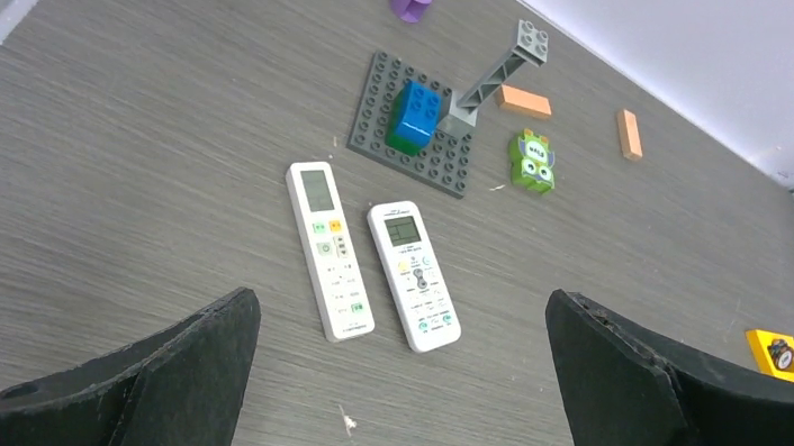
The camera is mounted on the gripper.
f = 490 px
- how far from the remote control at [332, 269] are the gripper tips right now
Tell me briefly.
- 24.2 cm.
